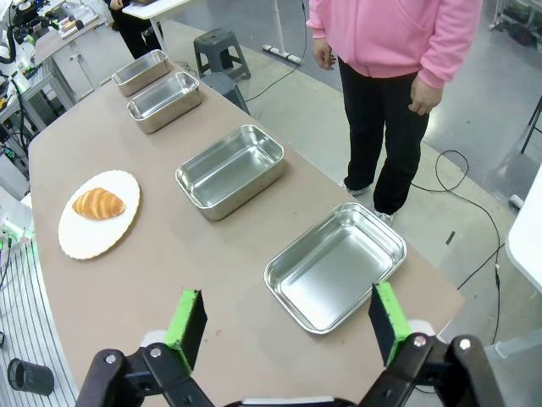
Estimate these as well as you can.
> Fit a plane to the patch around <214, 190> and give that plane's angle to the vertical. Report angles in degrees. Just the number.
90
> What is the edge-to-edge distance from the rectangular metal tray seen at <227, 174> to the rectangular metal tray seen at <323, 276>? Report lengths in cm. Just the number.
12.8
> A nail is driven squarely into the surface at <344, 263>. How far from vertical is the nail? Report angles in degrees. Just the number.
2
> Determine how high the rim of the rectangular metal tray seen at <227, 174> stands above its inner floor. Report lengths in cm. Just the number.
5.1
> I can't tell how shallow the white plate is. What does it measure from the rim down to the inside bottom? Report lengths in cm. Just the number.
1.1
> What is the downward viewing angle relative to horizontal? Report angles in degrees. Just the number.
55
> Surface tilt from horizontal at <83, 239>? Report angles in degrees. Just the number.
7
